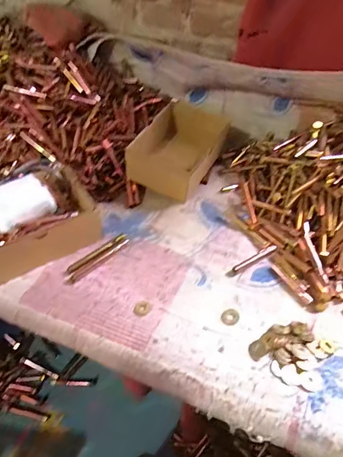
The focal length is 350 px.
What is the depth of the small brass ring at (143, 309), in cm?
50.0
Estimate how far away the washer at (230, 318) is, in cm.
50.4
